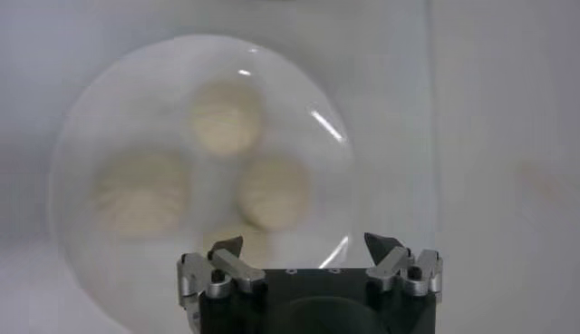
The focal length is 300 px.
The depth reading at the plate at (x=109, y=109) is 26.4 cm.
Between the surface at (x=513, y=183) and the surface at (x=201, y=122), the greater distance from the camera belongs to the surface at (x=513, y=183).
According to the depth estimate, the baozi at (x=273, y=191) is 34.0 cm from the camera.
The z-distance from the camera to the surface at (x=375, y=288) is 15.2 cm.
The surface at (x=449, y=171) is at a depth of 47.6 cm.
